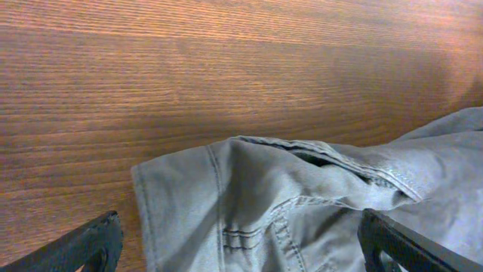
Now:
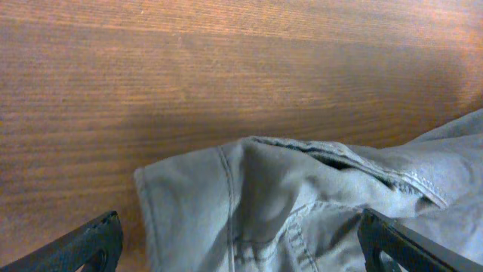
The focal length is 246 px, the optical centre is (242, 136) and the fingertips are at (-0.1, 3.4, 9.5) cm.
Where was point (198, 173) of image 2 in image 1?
[189, 169]
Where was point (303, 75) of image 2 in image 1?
[292, 77]
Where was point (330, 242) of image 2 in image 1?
[315, 234]
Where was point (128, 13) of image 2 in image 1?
[124, 20]
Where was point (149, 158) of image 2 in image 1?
[145, 156]
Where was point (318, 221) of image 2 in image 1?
[304, 214]
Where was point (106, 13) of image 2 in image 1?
[103, 20]
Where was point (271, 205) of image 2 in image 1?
[257, 199]
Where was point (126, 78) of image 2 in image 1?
[122, 81]
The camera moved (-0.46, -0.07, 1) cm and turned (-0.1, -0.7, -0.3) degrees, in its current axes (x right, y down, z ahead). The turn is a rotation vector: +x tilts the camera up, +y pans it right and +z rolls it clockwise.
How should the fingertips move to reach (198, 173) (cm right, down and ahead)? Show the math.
In image 1: (189, 169)
Lens distortion: small
Without the rotation = (189, 169) rotated by (0.1, 0.7, 0.3) degrees = (192, 168)
Shift in x = 192 - 198 = -6 px, too small to triangulate
Depth by eye ≈ 13.0 cm
Right of the camera = (x - centre x) · depth / focal length = (198 - 242) · 13.0 / 246 = -2.3 cm
Down from the camera = (y - centre y) · depth / focal length = (173 - 136) · 13.0 / 246 = 2.0 cm
Offset = (right, down, depth) - fingertips = (-2.3, 2.0, 13.0) - (-0.1, 3.4, 9.5) = (-2.2, -1.4, 3.5) cm
Is that point where the fingertips would close? no
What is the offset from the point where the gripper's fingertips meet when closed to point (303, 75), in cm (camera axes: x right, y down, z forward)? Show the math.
In image 1: (292, 77)
Lens distortion: small
Without the rotation = (292, 77) rotated by (0.1, 0.7, 0.3) degrees = (295, 77)
Shift in x = 295 - 303 = -8 px, too small to triangulate
Depth by eye ≈ 20.6 cm
Right of the camera = (x - centre x) · depth / focal length = (303 - 242) · 20.6 / 246 = 5.1 cm
Down from the camera = (y - centre y) · depth / focal length = (75 - 136) · 20.6 / 246 = -5.1 cm
Offset = (right, down, depth) - fingertips = (5.1, -5.1, 20.6) - (-0.1, 3.4, 9.5) = (5.2, -8.5, 11.1) cm
Is that point where the fingertips would close? no
